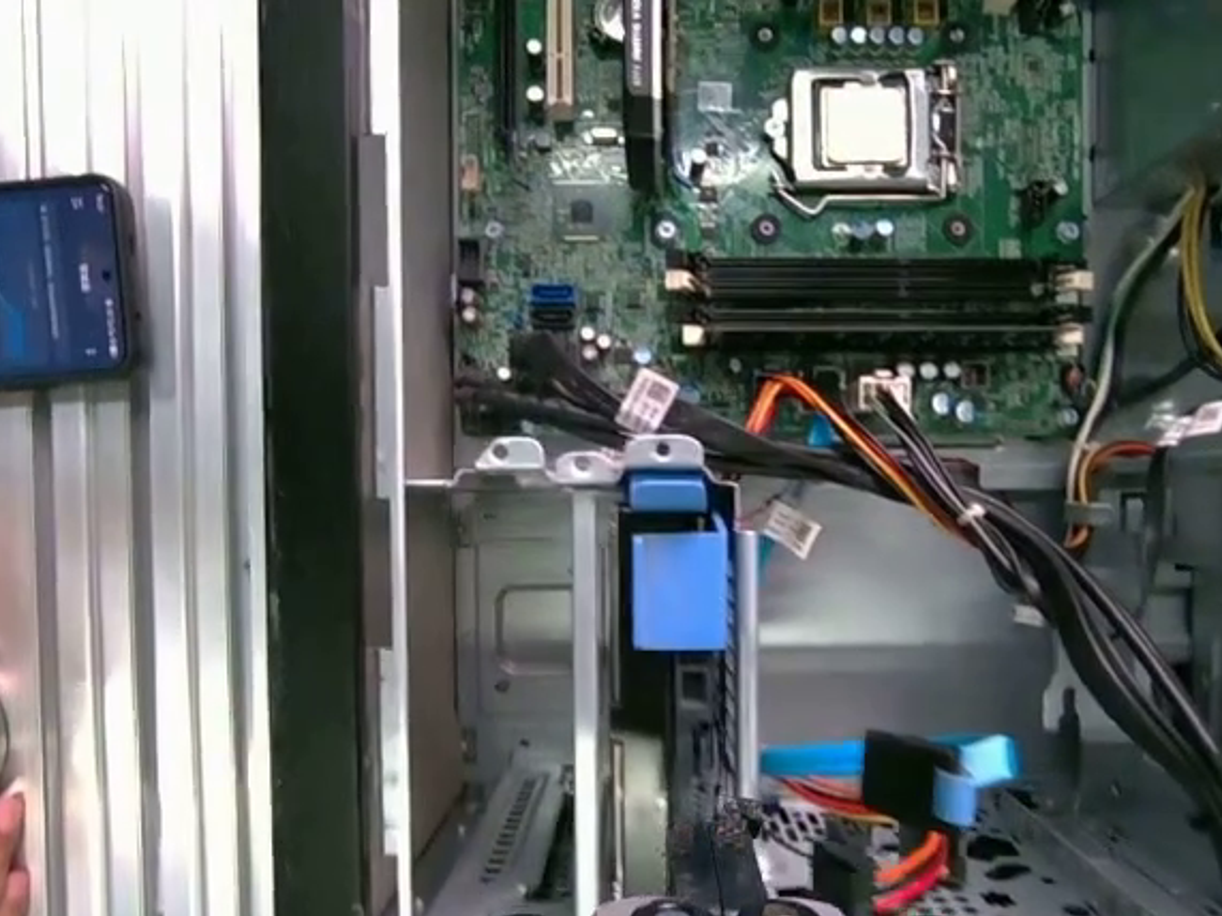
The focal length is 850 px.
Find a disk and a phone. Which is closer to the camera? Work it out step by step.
Disk: pixel (677, 576), depth ≈ 19.1 cm
Phone: pixel (50, 277), depth ≈ 32.9 cm
Depths: 19.1 < 32.9
Answer: disk
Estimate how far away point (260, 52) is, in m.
0.170
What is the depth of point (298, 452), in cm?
17.2
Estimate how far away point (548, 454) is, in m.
0.339
